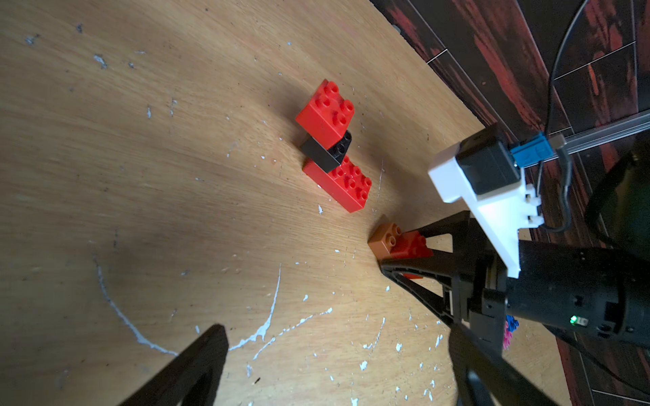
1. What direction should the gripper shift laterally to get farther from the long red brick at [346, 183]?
left
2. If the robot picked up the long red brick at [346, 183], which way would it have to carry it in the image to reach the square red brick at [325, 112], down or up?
up
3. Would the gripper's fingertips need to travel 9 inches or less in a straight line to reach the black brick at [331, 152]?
yes
